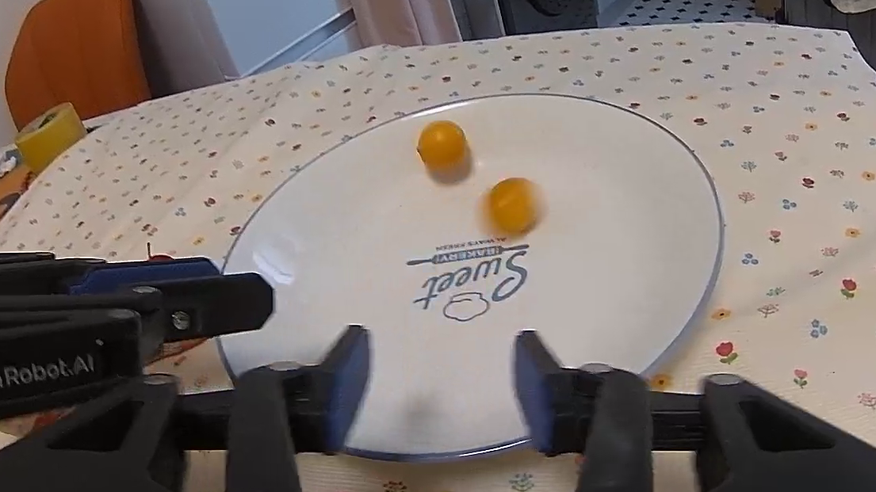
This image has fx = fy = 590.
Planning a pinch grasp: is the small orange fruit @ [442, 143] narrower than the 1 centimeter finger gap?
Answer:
No
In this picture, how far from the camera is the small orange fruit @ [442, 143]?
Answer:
29.4 centimeters
